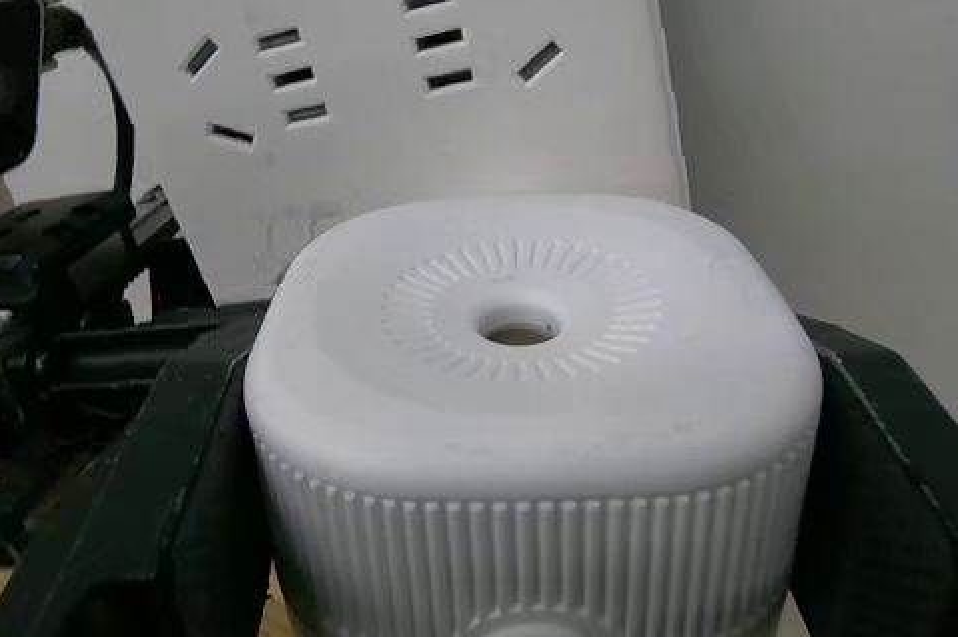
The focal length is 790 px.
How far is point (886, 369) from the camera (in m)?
0.076
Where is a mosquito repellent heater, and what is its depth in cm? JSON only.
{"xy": [526, 435], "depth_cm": 6.4}
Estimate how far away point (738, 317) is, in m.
0.078
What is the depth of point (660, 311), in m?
0.081
